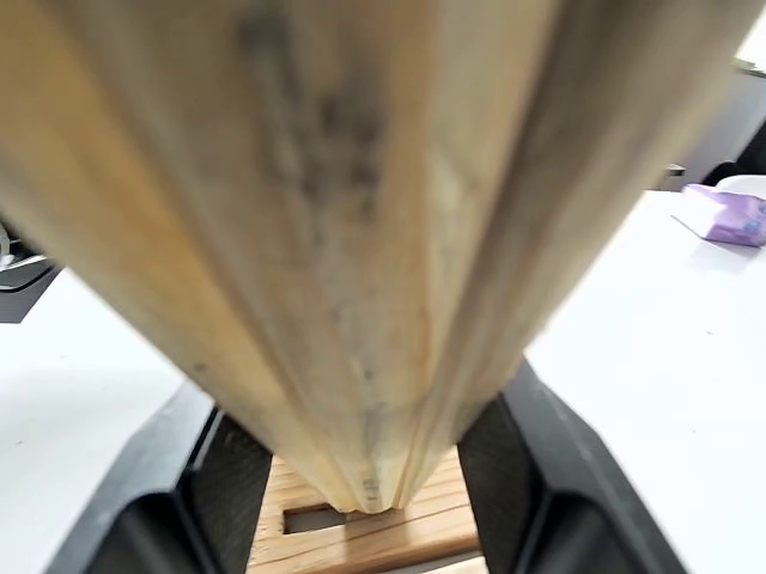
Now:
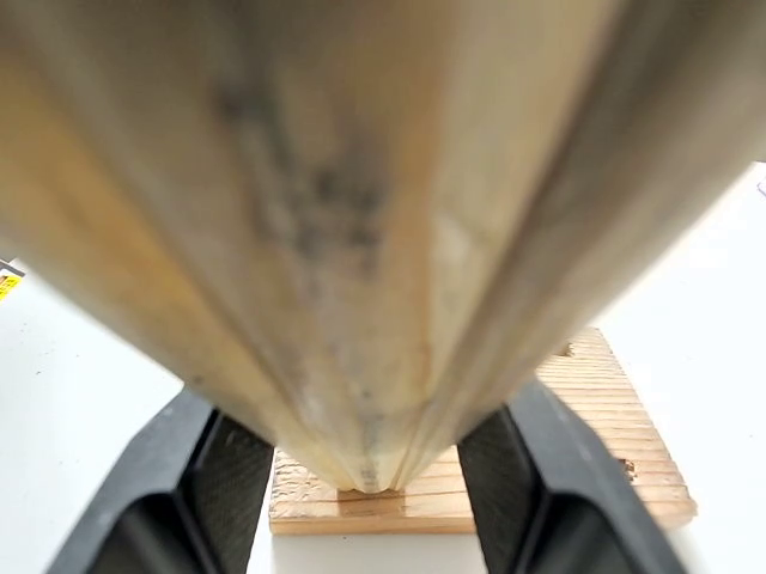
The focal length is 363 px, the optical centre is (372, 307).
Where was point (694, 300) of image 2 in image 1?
[626, 317]
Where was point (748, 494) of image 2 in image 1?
[697, 483]
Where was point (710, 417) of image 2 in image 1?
[652, 418]
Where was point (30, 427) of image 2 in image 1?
[15, 497]
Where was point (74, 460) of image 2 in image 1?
[61, 525]
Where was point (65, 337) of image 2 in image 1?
[45, 408]
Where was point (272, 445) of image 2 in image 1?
on the gripper
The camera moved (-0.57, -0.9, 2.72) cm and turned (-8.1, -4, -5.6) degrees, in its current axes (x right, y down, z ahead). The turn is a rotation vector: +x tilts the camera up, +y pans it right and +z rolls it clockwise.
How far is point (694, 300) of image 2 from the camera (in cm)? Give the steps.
Same point in image 1: (626, 317)
Lens distortion: small
Corrected for the turn = (626, 317) rotated by (8.1, 4, 5.6) degrees = (666, 292)
Shift in x = 666 - 694 = -28 px
Pixels from centre = 666 - 372 = 294 px
Depth = (focal length · move right - pixels from centre · move ahead) / shift = (363 · (-0.57) - 294 · 2.72) / (-28) = (-206.91 - 799.68) / (-28) = -1006.59 / (-28) = 35.9 cm
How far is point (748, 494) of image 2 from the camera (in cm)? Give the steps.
Same point in image 1: (697, 483)
Lens distortion: too large to triangulate
Estimated depth ≈ 22.9 cm
